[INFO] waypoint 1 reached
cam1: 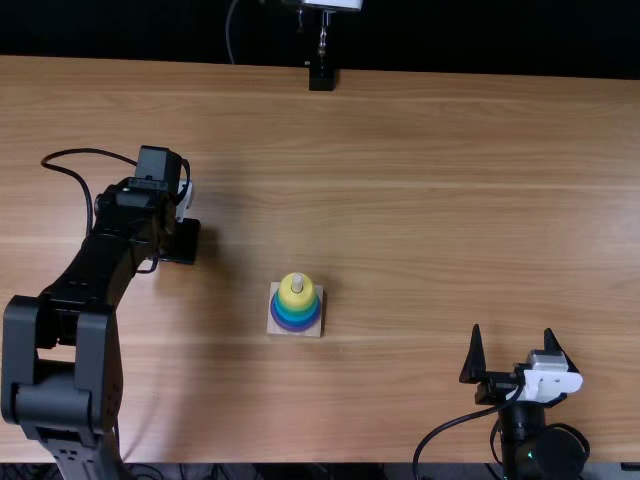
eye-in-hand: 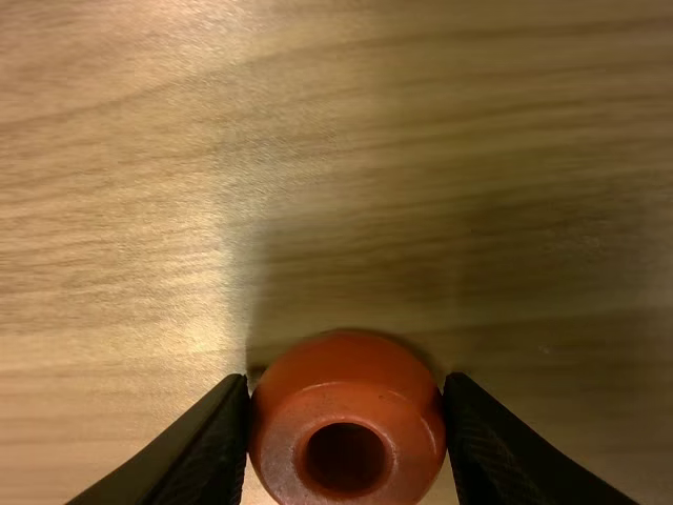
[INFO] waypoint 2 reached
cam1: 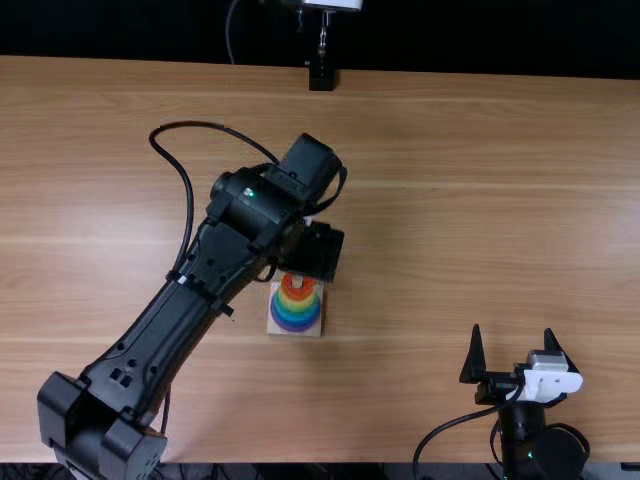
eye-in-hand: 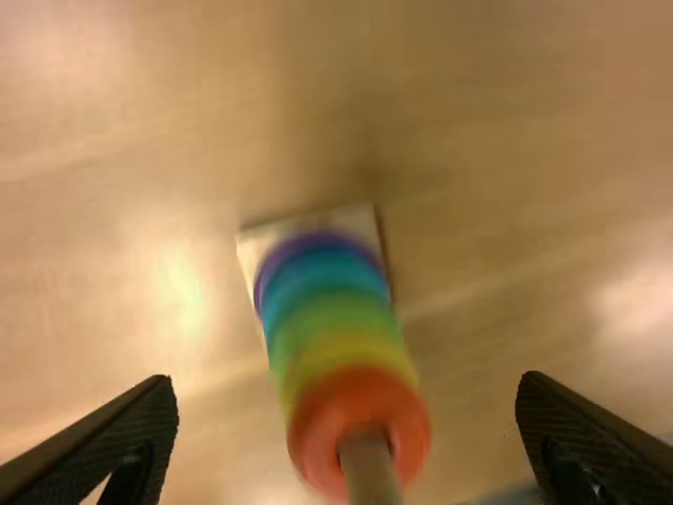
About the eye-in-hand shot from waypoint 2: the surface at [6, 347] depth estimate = 0.254 m
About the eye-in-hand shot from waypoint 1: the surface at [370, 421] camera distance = 0.079 m
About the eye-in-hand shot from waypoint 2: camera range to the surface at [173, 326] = 0.265 m
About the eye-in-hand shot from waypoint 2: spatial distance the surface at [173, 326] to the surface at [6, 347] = 0.101 m
